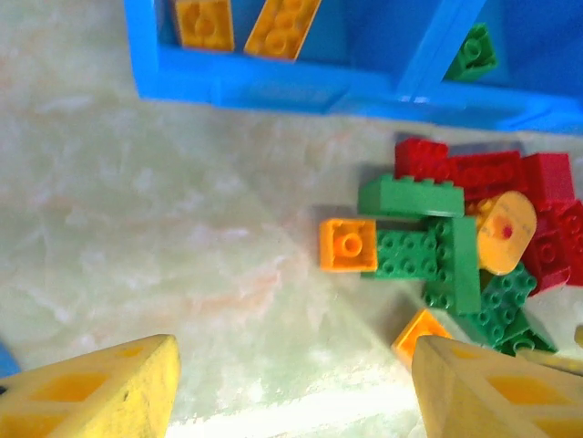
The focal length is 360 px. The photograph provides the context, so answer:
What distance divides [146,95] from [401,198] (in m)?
0.163

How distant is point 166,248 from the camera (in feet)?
0.702

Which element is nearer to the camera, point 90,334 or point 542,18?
point 90,334

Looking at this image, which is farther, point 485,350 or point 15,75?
point 15,75

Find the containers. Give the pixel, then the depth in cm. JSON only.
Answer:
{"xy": [273, 91], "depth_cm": 19.8}

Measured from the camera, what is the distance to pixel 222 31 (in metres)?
0.218

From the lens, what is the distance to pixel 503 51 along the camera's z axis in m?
0.307

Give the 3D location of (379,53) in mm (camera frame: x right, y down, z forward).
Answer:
(55, -103, 222)

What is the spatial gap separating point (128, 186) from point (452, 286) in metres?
0.214

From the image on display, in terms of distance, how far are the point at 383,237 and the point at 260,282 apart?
84 millimetres

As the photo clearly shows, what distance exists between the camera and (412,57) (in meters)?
0.191

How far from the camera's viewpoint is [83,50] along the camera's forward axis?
21.4cm

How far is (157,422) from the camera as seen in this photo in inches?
3.18

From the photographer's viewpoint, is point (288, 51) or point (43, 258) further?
point (288, 51)

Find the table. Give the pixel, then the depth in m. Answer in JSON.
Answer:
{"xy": [137, 228], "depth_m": 0.211}

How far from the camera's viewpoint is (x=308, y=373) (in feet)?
0.753

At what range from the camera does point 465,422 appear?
0.222ft

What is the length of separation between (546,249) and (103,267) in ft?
1.027

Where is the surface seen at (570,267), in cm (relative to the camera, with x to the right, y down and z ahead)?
(22.1, 3.9, 28.0)
